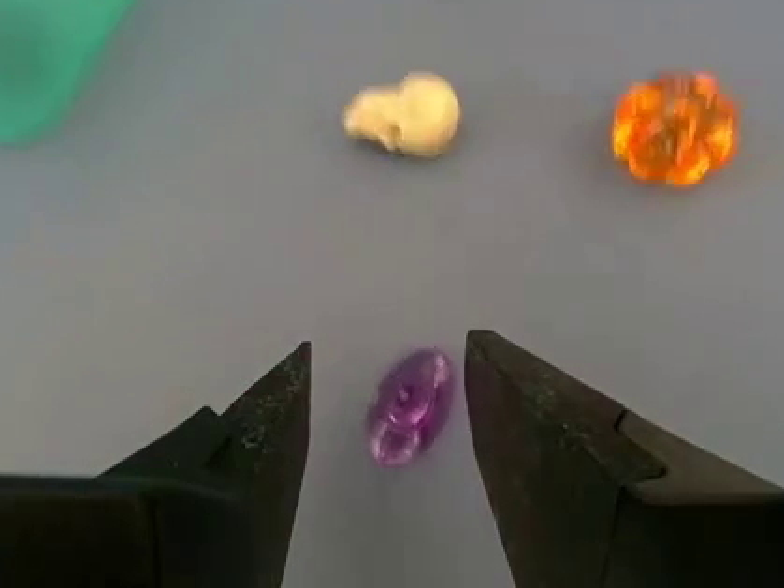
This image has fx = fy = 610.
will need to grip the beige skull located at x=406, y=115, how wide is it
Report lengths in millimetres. Around 15 mm.
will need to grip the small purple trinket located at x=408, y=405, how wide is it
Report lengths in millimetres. Around 14 mm.
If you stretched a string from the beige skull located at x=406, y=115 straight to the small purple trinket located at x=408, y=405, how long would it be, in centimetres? Around 6.0 cm.
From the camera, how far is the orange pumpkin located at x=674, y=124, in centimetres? Around 12.2 cm.
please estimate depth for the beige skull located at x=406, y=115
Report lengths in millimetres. Around 130 mm.
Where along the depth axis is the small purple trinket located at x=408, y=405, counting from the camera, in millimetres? Around 119 mm.
